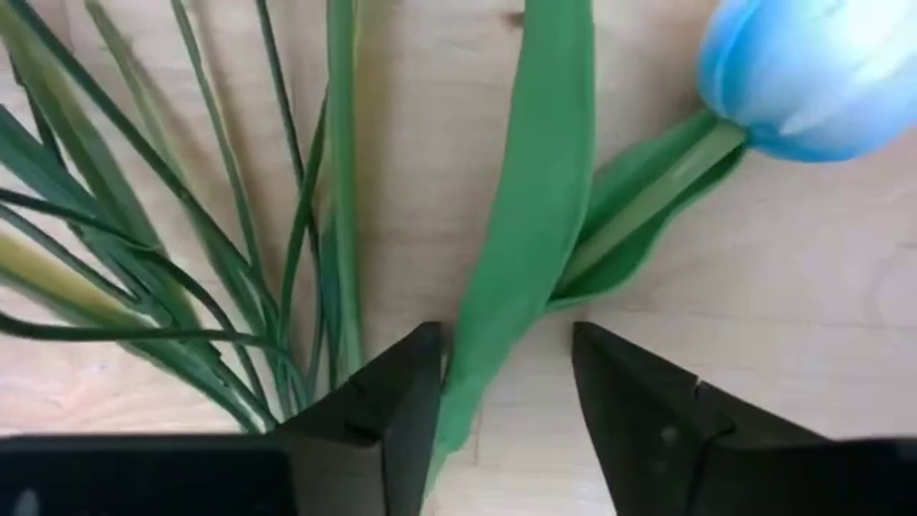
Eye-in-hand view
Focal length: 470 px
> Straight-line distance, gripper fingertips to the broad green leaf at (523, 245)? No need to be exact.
0.03 metres from the fingertips.
